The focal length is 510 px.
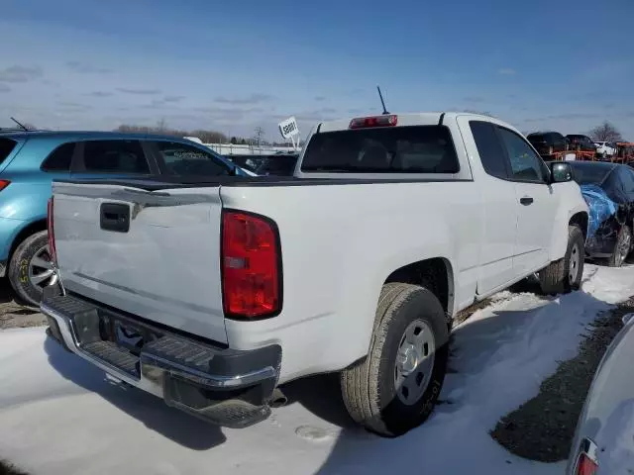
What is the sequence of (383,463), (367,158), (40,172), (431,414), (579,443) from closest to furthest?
1. (579,443)
2. (383,463)
3. (431,414)
4. (367,158)
5. (40,172)

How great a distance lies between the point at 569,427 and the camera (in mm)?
3145

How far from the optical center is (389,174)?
414 centimetres

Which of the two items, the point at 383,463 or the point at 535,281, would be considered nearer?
the point at 383,463

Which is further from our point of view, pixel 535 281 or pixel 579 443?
pixel 535 281

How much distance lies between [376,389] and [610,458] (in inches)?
56.9

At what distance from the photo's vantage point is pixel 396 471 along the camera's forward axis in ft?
8.71

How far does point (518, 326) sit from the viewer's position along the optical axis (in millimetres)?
4762

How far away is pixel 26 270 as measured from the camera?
5.09 m

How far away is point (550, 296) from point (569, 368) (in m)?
2.01

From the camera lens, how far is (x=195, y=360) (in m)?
2.13

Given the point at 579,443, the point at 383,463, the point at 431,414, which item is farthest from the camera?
the point at 431,414

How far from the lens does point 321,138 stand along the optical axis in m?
4.74

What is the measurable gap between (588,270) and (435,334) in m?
5.35

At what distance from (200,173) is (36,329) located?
2.82 metres

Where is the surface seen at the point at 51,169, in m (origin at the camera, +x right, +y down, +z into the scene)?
(-2.78, -0.71, 5.34)

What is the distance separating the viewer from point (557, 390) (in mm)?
3615

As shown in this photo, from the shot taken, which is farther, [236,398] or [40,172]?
[40,172]

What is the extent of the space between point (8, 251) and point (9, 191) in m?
0.59

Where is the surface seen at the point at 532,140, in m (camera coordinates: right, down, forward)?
(8.14, -3.69, 19.28)

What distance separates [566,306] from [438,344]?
9.74 ft

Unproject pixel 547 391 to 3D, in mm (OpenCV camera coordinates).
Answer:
(1625, 1087, 3602)

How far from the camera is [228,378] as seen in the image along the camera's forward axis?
2041 mm
